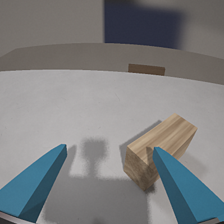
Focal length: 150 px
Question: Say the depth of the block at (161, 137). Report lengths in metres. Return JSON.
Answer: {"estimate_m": 0.181}

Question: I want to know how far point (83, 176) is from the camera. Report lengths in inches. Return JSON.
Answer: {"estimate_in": 8.0}

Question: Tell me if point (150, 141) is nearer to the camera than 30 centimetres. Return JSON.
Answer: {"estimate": true}

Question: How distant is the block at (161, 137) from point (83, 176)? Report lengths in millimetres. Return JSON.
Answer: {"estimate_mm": 122}

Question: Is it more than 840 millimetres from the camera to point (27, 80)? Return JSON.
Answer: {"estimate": false}

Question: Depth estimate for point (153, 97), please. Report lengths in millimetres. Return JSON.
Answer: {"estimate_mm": 361}

